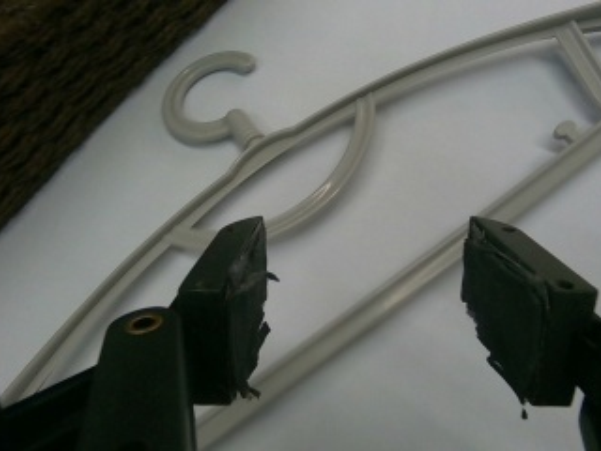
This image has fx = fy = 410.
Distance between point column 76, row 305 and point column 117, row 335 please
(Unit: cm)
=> 16.3
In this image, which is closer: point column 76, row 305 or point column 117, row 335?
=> point column 117, row 335
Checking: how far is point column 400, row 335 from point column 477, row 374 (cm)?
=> 3.3
